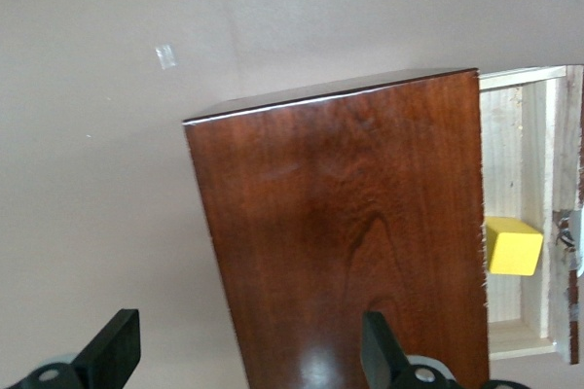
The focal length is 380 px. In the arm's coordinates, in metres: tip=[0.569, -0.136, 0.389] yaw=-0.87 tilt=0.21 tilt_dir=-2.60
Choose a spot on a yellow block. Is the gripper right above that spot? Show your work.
Yellow block: at (513, 243)
Where the gripper would land: (270, 186)
Gap right in the picture ≈ 0.253 m
Gap up in the picture ≈ -0.079 m
Picture right, in the arm's axes = (cos(yaw), sin(yaw)) = (cos(-0.87), sin(-0.87)) = (0.645, -0.764)
Picture up, in the arm's axes = (-sin(yaw), cos(yaw)) = (0.764, 0.645)
Move = gap right × picture right + gap up × picture up = 0.253 × (0.645, -0.764) + (-0.079) × (0.764, 0.645) = (0.103, -0.244) m
New position = tip + move = (0.569, -0.136) + (0.103, -0.244) = (0.672, -0.380) m
Distance to move = √(0.103² + (-0.244)²) = 0.265 m
Lined up (within 0.02 m)? 0.265 ≥ 0.02, so no
